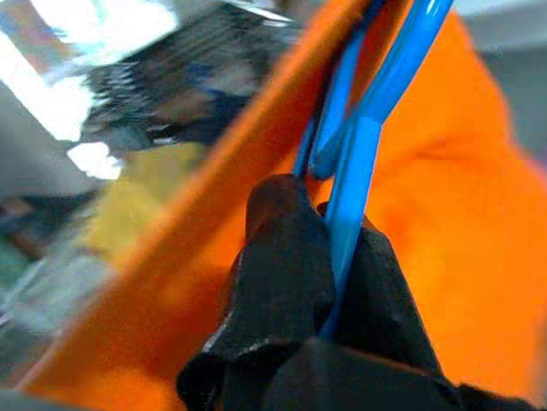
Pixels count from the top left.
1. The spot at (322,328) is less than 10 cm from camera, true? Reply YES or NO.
YES
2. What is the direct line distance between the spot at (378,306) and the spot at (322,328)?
1.1 cm
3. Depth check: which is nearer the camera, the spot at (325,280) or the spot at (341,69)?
The spot at (325,280)
